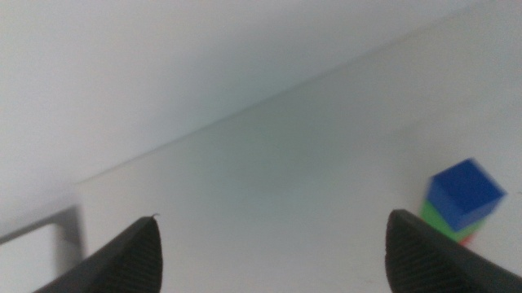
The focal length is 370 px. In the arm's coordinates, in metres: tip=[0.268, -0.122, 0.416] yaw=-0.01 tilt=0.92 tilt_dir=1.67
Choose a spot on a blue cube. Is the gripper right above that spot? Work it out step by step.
Blue cube: at (464, 194)
Spot straight below the gripper: below the image
Offset right in the image ≈ 0.158 m
Offset up in the image ≈ 0.109 m
Image right, in the arm's axes = (cos(yaw), sin(yaw)) = (cos(-0.01), sin(-0.01)) = (1.000, -0.010)
Image up, in the arm's axes = (-sin(yaw), cos(yaw)) = (0.010, 1.000)
Move = offset right · image right + offset up · image up = 0.158 · (1.000, -0.010) + 0.109 · (0.010, 1.000) = (0.159, 0.107) m
Goal = tip + move = (0.268, -0.122) + (0.159, 0.107) = (0.427, -0.015) m
Length of the move = √(0.159² + 0.107²) = 0.192 m
Lined up (within 0.02 m)? 0.192 ≥ 0.02, so no
